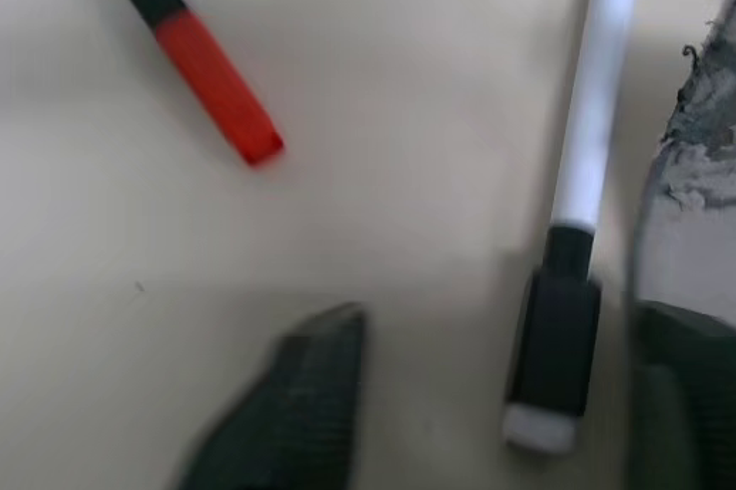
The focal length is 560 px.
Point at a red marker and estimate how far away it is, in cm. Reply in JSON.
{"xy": [198, 56], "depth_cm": 12.2}
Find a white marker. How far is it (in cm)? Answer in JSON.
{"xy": [587, 141], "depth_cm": 11.6}
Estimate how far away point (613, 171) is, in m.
0.119
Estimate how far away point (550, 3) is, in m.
0.135
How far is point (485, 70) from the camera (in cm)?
13.1
